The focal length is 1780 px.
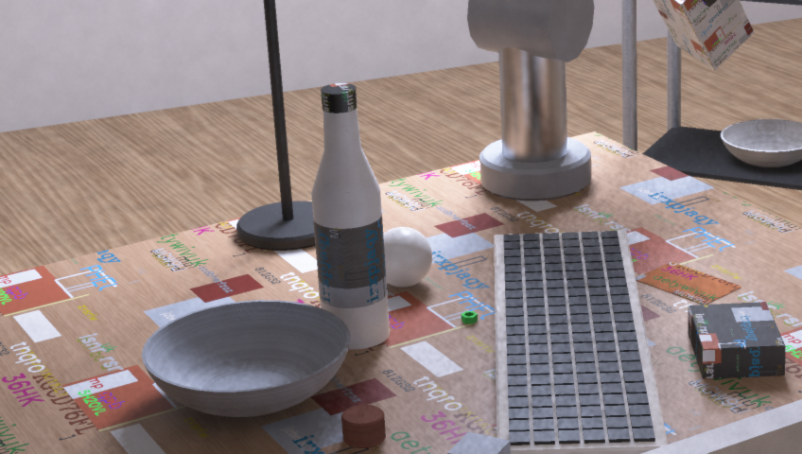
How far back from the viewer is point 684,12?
6.897 ft

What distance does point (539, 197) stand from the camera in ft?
6.125

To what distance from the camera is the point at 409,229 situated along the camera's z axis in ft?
5.487

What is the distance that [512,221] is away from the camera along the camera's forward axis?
1823 mm

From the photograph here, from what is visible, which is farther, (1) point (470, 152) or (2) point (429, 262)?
(1) point (470, 152)

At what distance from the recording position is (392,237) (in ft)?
5.449

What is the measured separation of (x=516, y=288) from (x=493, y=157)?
0.991 ft

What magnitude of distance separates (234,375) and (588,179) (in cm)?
53.7

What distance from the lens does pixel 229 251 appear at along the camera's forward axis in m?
1.793

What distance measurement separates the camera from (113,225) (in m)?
3.936

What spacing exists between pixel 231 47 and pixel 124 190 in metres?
0.697

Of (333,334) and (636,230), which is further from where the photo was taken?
(636,230)

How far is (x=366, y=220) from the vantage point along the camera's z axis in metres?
1.528

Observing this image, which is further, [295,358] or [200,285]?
[200,285]

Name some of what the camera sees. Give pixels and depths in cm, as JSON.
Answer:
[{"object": "ball", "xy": [406, 256], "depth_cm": 165.3}, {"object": "keyboard", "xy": [572, 346], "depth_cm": 151.7}]

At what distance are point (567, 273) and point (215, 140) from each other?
9.379 ft

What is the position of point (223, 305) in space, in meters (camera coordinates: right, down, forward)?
(-0.155, 0.068, 1.557)

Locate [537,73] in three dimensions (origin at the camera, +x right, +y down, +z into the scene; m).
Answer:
(0.141, -0.159, 1.842)
